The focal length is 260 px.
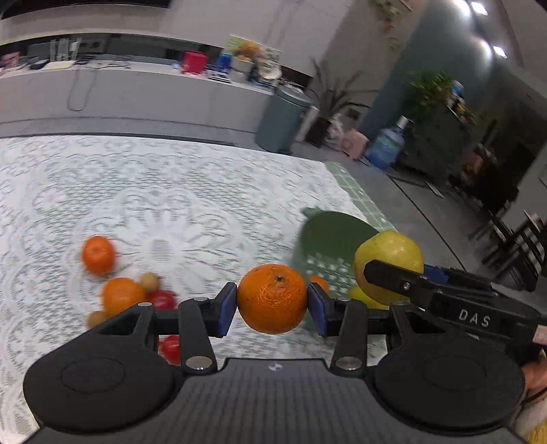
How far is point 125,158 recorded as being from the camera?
0.391 metres

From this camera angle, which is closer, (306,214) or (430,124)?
(306,214)

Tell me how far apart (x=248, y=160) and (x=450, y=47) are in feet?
9.777

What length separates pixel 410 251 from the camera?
0.614 ft

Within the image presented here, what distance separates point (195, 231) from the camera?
1.137ft

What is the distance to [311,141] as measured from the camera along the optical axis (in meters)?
1.980

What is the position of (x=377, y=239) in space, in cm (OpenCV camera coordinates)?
(8.6, 0.9, 20.3)

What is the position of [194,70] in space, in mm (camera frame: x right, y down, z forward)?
(-498, -973, 1299)

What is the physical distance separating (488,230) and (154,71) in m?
3.926

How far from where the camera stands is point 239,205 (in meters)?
0.424

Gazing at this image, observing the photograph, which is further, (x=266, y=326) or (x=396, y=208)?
(x=396, y=208)

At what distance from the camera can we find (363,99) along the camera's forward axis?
6.778 feet

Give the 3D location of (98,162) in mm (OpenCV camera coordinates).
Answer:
(-308, -116, 356)

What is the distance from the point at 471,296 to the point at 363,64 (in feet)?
7.554

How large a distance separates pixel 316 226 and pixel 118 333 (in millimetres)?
301

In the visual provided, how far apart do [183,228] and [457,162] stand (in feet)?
15.225

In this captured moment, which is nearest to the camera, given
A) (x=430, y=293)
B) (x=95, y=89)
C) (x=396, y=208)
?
(x=430, y=293)

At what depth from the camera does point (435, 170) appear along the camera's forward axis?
2885 millimetres

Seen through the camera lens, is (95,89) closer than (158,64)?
Yes

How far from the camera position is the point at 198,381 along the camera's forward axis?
4.9 centimetres

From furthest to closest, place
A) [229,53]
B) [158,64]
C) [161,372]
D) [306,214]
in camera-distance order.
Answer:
[229,53]
[158,64]
[306,214]
[161,372]

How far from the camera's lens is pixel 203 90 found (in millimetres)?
1324

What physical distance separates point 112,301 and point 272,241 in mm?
251
